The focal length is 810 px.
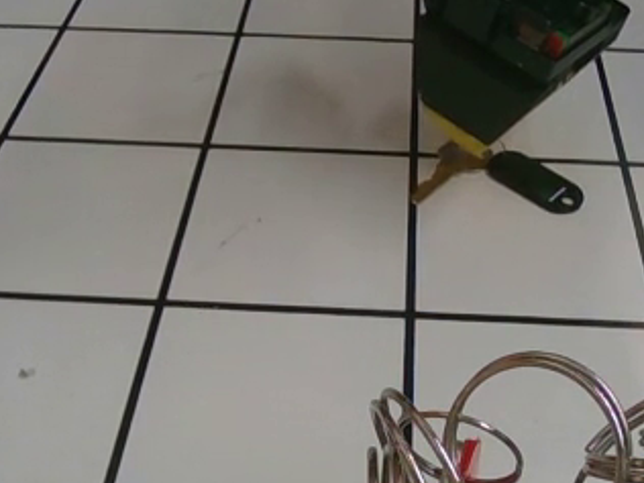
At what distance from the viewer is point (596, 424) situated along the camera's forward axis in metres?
0.28

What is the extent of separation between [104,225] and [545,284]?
191 millimetres

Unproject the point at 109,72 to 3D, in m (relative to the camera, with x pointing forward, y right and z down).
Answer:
(0.445, -0.113, -0.089)

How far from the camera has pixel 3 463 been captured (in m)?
0.28

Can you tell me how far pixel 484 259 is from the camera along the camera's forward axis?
33.9 cm

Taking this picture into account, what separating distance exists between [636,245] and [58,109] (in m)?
0.29

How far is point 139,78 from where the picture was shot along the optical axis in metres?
0.44

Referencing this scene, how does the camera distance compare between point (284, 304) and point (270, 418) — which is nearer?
point (270, 418)

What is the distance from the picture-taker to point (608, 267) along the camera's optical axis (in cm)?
33.3

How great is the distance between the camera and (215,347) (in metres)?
0.31

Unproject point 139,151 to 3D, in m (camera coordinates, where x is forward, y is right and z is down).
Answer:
(0.396, -0.087, -0.042)

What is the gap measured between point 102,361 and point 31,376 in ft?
0.09

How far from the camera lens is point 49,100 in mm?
426

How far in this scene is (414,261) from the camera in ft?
1.11

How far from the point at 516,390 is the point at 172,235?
0.16 meters

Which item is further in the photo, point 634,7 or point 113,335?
point 634,7

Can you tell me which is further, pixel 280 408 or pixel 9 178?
pixel 9 178

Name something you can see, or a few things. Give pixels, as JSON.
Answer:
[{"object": "keyring", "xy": [614, 447]}]
